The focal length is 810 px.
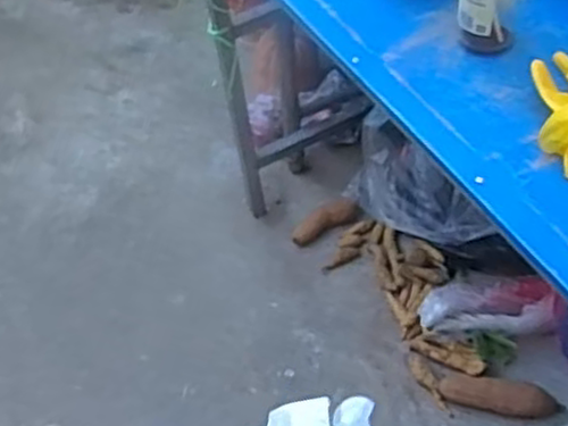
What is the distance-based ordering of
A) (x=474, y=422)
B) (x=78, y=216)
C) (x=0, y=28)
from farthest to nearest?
(x=0, y=28) → (x=78, y=216) → (x=474, y=422)

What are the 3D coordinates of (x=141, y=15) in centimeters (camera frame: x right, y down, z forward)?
(-39.9, -55.7, 225.8)

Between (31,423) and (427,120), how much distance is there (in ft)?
3.351

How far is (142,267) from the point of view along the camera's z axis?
1.721 meters

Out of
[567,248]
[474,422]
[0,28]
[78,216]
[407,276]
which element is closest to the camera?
[567,248]

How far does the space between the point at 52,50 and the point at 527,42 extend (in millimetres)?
1547

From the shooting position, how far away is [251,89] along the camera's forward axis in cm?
187.4

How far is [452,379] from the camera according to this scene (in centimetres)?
146.1

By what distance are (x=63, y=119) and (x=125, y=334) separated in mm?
652

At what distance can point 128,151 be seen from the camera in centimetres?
193.8

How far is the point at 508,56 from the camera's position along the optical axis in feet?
3.059

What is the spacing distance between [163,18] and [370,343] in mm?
1165

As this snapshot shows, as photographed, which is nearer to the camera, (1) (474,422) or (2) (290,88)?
(1) (474,422)

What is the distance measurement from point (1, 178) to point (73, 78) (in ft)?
1.169

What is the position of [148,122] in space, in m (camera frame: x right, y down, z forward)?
(-0.334, -0.226, 1.994)

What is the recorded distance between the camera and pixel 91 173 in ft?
6.239

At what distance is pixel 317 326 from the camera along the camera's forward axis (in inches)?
63.41

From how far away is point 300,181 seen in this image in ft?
5.975

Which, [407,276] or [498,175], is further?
[407,276]

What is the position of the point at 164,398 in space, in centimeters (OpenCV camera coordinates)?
(-22.6, 34.9, 155.6)

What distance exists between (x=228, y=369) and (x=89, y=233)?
0.458 m

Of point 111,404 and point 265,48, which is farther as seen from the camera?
point 265,48

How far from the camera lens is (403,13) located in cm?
100.9
